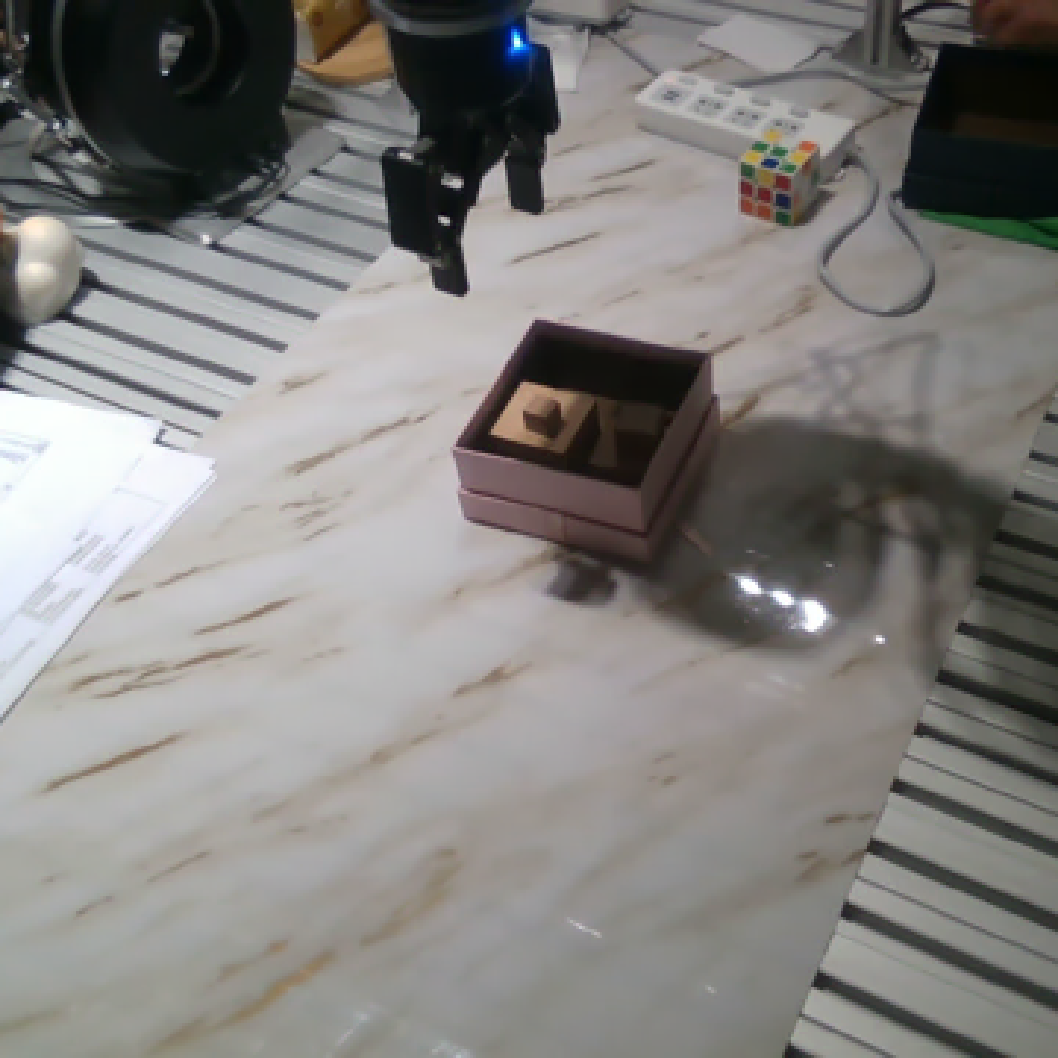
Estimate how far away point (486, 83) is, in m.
0.726
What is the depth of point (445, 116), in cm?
73.7
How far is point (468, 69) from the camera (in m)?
0.717
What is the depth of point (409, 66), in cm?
72.3
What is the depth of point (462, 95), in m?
0.727
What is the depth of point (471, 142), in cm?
76.3
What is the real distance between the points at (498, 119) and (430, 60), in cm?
7.2
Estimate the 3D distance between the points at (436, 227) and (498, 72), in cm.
9.1
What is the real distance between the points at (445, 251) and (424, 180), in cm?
5.7
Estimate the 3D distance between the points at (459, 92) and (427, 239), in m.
0.082
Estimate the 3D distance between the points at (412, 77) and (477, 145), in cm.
5.3
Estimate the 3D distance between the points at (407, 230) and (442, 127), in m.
0.061
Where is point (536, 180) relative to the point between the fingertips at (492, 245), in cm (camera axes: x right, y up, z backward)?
2.7, 4.2, -0.5
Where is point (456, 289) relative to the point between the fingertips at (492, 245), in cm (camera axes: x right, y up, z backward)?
-1.6, -3.4, 3.7
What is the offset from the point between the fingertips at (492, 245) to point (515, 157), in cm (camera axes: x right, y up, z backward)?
1.5, 5.5, 0.0
